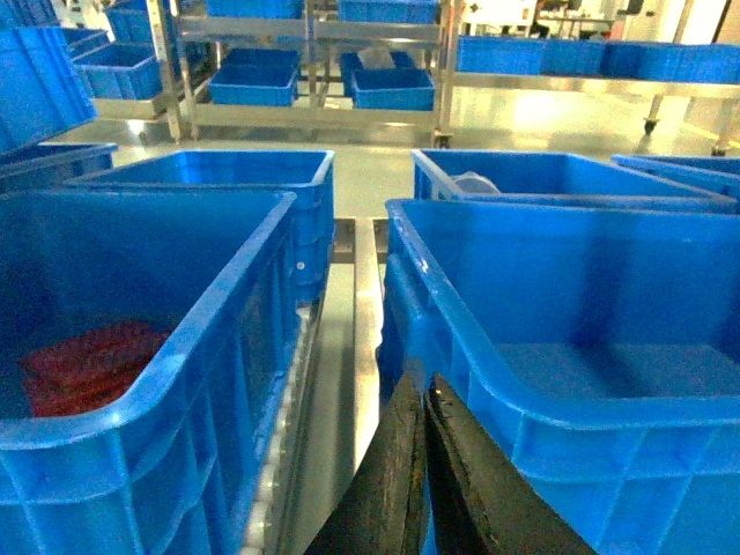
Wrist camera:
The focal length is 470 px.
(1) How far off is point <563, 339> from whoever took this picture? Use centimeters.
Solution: roughly 53.7 cm
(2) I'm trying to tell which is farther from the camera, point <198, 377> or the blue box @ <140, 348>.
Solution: the blue box @ <140, 348>
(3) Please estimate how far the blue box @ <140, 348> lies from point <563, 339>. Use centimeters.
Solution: roughly 45.4 cm
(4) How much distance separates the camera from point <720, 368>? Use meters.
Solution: roughly 0.515 m
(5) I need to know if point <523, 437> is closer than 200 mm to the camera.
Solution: yes
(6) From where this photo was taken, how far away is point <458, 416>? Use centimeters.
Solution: roughly 8.5 cm
